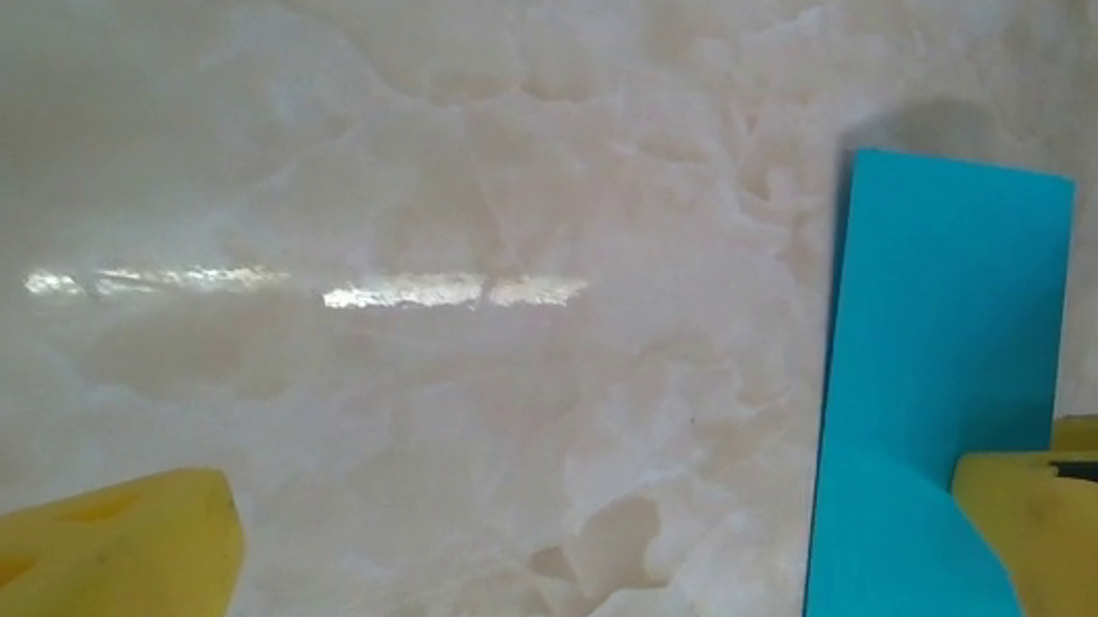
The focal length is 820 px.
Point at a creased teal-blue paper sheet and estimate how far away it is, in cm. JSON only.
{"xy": [955, 255], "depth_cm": 25.7}
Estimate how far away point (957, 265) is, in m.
0.26
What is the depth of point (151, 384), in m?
0.14
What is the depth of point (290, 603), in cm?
16.1
